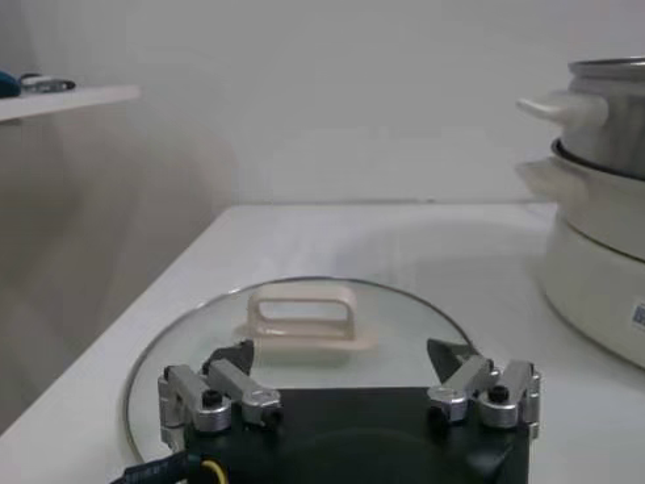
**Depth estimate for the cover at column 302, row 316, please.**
343 millimetres.

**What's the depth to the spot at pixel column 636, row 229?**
302 millimetres.

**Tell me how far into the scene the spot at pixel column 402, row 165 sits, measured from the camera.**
715 millimetres.

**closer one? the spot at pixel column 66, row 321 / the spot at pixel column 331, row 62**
The spot at pixel column 331, row 62.

